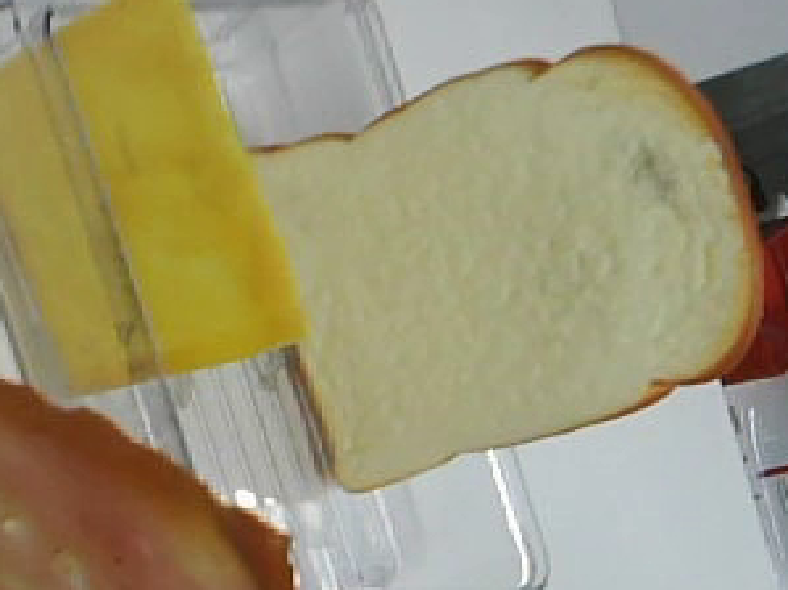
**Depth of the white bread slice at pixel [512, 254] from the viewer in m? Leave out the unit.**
0.358

